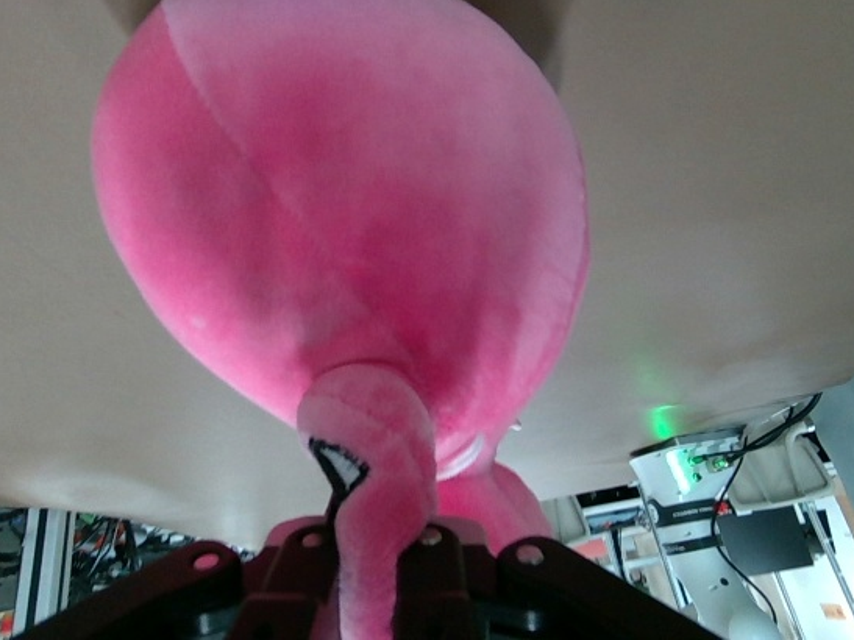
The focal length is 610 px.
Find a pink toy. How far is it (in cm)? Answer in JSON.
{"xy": [339, 178], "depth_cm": 14.5}
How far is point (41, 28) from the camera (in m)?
0.191
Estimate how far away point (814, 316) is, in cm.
60.7
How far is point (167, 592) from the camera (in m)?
0.100
